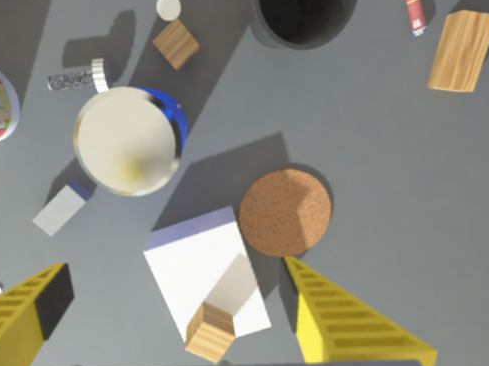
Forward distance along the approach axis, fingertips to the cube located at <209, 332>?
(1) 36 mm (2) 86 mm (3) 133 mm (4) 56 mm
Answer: (3)
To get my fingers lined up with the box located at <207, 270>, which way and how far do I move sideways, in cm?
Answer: 1.1 cm to the right
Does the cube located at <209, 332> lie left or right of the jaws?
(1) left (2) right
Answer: (2)
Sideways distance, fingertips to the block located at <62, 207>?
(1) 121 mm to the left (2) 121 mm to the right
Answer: (1)
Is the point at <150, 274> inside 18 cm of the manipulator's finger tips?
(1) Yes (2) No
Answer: (2)
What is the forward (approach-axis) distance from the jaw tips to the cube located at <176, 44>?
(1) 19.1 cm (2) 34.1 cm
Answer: (1)
